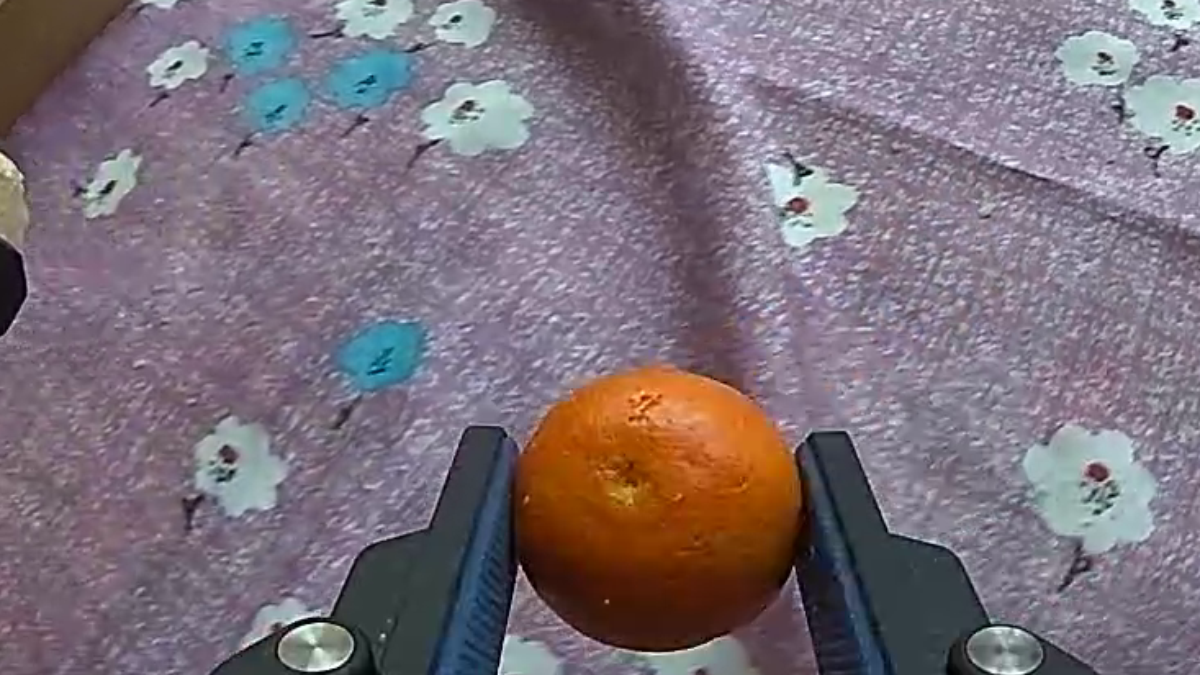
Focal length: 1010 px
depth to the orange at (x=657, y=487)	10.5 centimetres
grip width for the orange at (x=657, y=487)	3.2 centimetres
